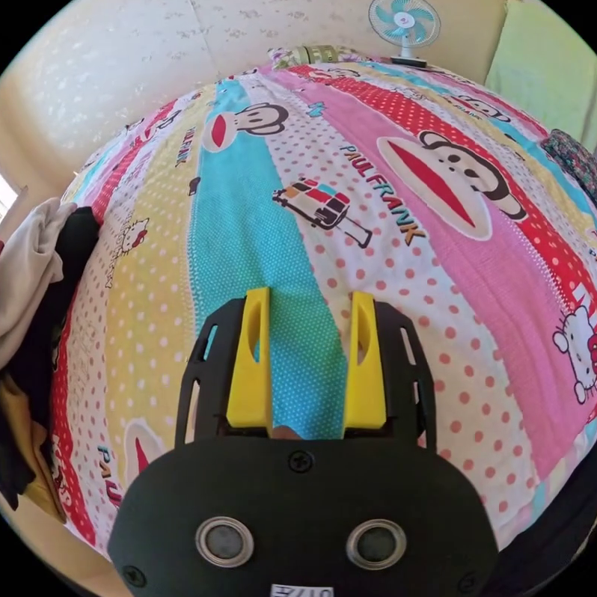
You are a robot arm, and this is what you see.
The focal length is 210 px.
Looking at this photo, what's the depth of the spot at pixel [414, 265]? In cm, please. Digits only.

16.8

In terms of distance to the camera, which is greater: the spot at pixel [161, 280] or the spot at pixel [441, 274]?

spot at pixel [161, 280]

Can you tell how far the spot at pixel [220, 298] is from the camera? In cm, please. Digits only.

17.5

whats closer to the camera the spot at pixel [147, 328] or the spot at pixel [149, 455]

spot at pixel [149, 455]

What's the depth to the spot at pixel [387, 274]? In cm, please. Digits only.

16.8

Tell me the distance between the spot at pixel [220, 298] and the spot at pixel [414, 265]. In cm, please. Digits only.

17.1

